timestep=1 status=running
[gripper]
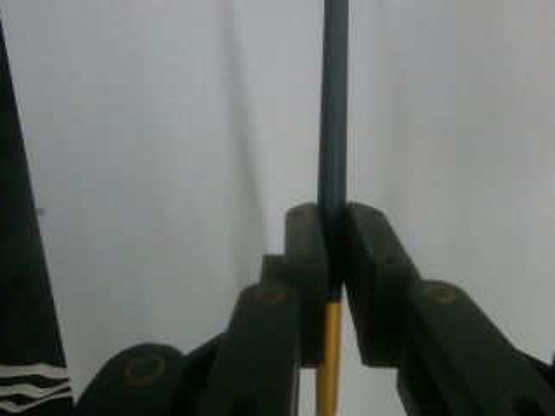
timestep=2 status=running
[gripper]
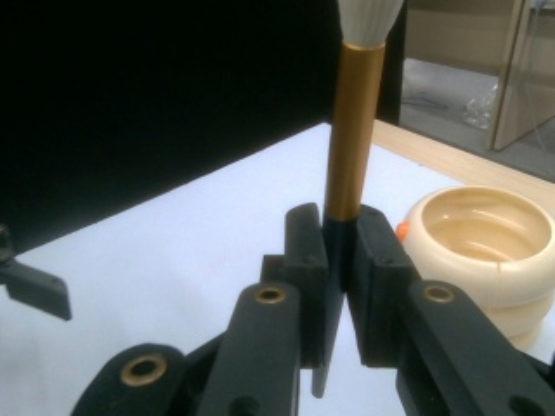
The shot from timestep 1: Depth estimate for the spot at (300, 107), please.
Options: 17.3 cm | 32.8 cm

17.3 cm

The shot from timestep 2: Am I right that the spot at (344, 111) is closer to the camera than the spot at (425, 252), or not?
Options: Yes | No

Yes

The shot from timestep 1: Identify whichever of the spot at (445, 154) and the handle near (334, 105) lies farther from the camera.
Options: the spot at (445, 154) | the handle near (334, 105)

the spot at (445, 154)

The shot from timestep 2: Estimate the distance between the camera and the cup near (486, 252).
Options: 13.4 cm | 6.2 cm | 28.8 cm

28.8 cm

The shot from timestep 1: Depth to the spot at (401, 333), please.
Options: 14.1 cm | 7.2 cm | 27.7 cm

7.2 cm

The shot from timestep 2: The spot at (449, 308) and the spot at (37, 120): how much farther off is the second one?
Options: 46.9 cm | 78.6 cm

78.6 cm

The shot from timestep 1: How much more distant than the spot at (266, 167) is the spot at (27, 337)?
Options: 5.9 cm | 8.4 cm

5.9 cm

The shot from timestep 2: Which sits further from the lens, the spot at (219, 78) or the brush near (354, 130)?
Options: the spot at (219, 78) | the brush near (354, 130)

the spot at (219, 78)

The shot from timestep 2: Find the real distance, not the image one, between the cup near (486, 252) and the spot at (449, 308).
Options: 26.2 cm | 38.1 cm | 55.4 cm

26.2 cm

